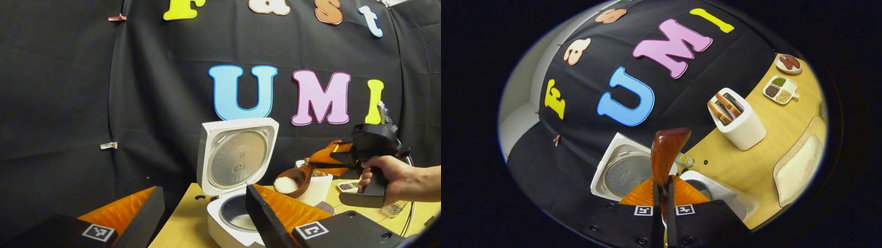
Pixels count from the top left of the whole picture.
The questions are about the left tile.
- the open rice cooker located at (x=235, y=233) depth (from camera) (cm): 34.8
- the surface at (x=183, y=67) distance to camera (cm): 82.3
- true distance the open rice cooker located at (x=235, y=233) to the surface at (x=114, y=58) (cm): 97.3
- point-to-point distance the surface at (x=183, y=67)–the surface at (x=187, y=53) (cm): 8.4
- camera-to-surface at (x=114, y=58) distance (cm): 78.0
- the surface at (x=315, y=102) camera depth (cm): 84.1
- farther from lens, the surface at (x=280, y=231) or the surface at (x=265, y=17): surface at (x=265, y=17)
